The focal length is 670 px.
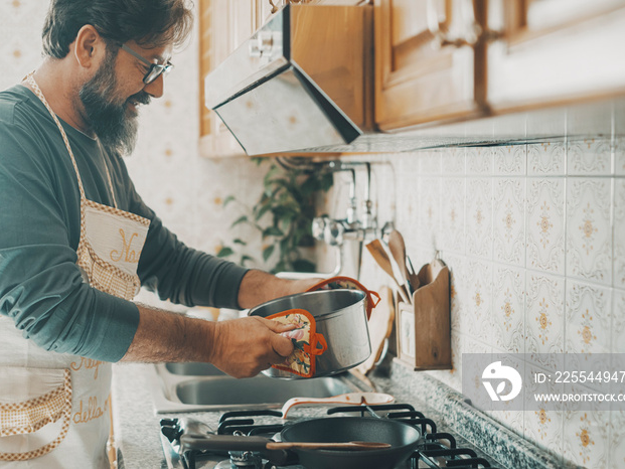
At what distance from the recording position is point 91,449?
4.24ft

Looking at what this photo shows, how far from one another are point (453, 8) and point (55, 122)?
861mm

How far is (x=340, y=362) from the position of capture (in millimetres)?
1160

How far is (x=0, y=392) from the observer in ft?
4.02

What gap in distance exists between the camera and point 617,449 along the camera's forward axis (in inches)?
39.3

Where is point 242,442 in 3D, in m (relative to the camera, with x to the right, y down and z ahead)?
(-0.11, 0.33, 1.06)

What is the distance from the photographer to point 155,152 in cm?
268

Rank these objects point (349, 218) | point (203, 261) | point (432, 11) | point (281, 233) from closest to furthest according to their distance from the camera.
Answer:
1. point (432, 11)
2. point (203, 261)
3. point (349, 218)
4. point (281, 233)

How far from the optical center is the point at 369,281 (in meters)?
2.08

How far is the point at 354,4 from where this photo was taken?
3.32ft

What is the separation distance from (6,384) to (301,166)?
1.68 metres

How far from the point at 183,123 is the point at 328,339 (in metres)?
1.77

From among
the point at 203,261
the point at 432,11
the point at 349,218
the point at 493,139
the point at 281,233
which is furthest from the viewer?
the point at 281,233

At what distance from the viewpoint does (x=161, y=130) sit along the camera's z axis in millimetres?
2683

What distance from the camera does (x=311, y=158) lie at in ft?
8.73

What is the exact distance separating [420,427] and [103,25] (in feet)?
3.37

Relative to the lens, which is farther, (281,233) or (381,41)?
(281,233)

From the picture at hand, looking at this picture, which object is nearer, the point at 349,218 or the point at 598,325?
the point at 598,325

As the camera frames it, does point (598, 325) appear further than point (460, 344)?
No

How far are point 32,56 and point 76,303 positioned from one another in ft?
5.86

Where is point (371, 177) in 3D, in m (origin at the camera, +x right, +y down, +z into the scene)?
(0.18, -0.17, 2.04)

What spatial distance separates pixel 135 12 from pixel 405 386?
1077mm

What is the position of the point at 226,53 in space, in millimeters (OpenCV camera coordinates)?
(-262, -553, 2036)
